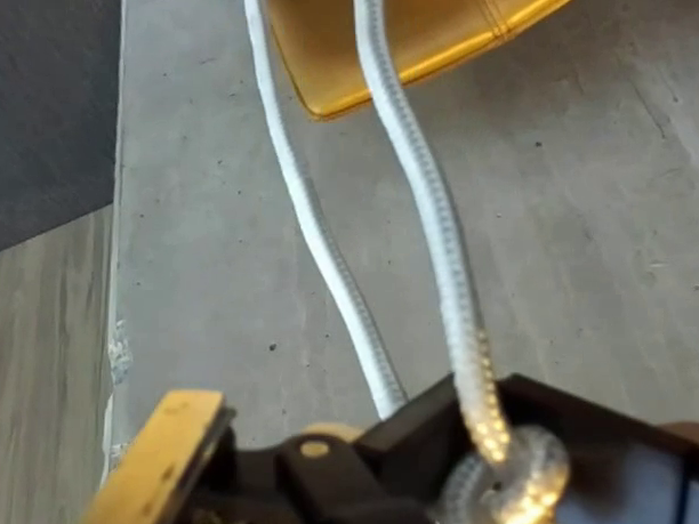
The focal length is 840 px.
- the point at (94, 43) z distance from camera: 1653mm
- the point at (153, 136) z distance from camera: 1032mm
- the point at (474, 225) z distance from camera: 763mm
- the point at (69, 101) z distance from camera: 1739mm
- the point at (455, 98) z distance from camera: 863mm
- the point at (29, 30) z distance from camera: 1615mm
